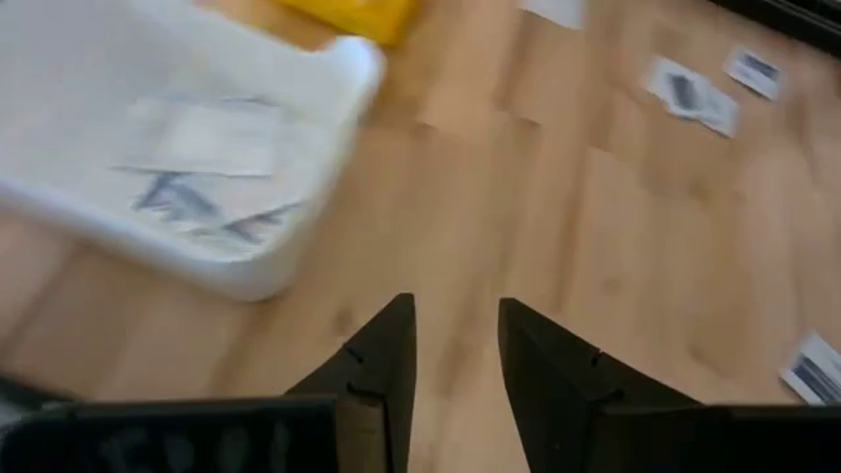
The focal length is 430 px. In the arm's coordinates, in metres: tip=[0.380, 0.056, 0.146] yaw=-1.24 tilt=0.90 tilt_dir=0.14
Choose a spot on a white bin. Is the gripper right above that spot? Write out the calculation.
White bin: pixel (199, 146)
Where the gripper would land: (386, 402)
Gap right in the picture ≈ -0.121 m
Gap up in the picture ≈ 0.135 m
Picture right, in the arm's axes = (cos(yaw), sin(yaw)) = (cos(-1.24), sin(-1.24)) = (0.325, -0.946)
Picture up, in the arm's axes = (-sin(yaw), cos(yaw)) = (0.946, 0.325)
Move = gap right * picture right + gap up * picture up = -0.121 * (0.325, -0.946) + 0.135 * (0.946, 0.325) = (0.088, 0.158) m
Target = tip + move = (0.380, 0.056) + (0.088, 0.158) = (0.468, 0.214) m
Length of the move = sqrt(0.088^2 + 0.158^2) = 0.181 m
Lined up (within 0.02 m)? 0.181 >= 0.02, so no
